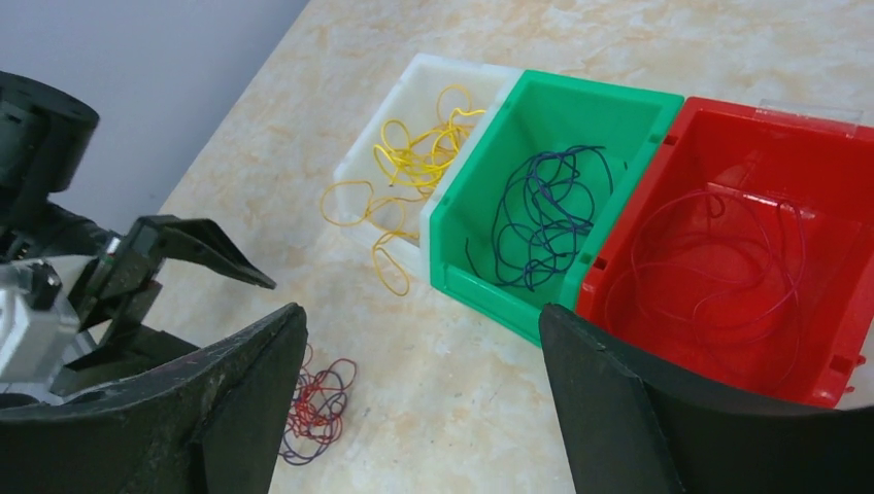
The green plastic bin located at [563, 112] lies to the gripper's right.
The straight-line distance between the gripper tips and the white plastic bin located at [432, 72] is 31.9 cm.
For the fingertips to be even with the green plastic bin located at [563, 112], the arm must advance 22.3 cm.
